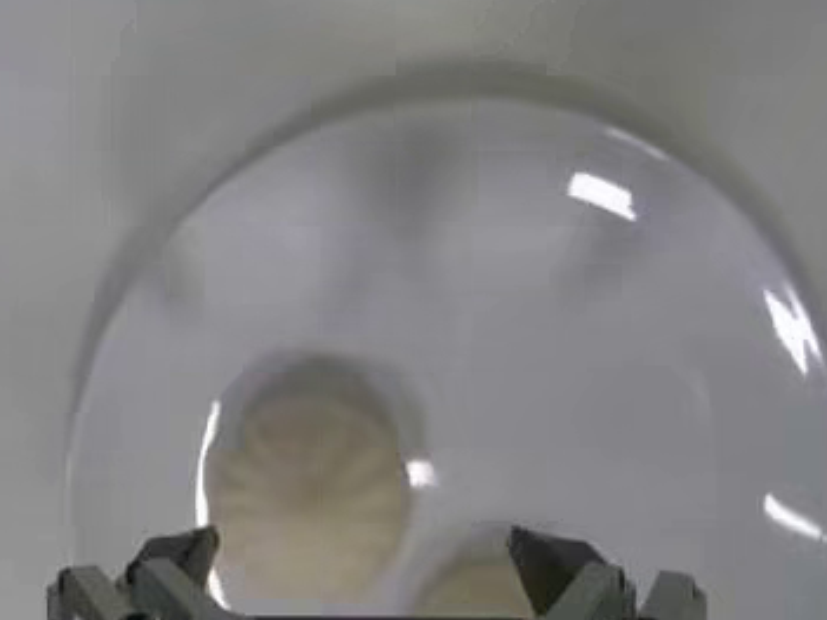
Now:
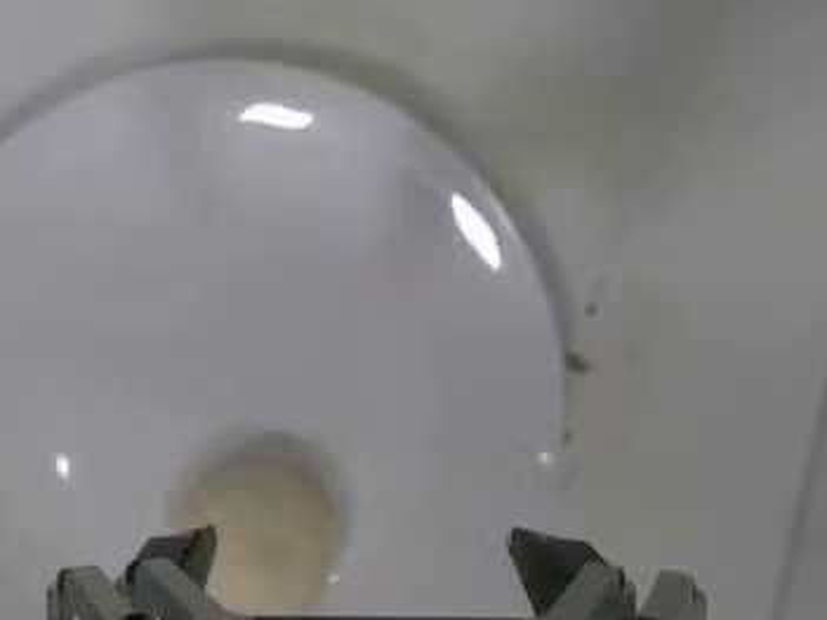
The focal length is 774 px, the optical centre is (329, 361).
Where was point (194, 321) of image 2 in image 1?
[394, 404]
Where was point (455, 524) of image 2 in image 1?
[724, 582]
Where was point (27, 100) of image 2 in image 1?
[167, 187]
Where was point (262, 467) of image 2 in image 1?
[496, 555]
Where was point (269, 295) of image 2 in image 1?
[474, 359]
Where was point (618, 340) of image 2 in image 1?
out of view
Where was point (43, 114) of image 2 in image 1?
[192, 202]
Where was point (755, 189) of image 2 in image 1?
out of view
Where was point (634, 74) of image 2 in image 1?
out of view
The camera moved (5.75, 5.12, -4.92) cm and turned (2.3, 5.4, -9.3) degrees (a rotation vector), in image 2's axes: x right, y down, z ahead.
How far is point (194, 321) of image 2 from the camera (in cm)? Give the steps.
Match in image 1: (394, 404)
Lens distortion: small
Corrected for the turn = (394, 404) rotated by (-2.3, -5.4, 9.3) degrees = (311, 439)
Shift in y = 439 - 321 = 118 px
Pixels from centre = 439 - 361 = 78 px
Depth = (focal length * move down - pixels from centre * move ahead) / shift = (774 * 5.12 - 78 * (-4.92)) / 118 = (3962.88 - (-383.76)) / 118 = 4346.64 / 118 = 36.8 cm
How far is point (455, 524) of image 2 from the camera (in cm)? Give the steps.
Match in image 1: (724, 582)
Lens distortion: small
Corrected for the turn = (724, 582) rotated by (-2.3, -5.4, 9.3) degrees = (599, 660)
Shift in x = 599 - 455 = 144 px
Pixels from centre = 599 - 329 = 270 px
Depth = (focal length * move right - pixels from centre * move ahead) / shift = (774 * 5.75 - 270 * (-4.92)) / 144 = (4450.5 - (-1328.4)) / 144 = 5778.9 / 144 = 40.1 cm
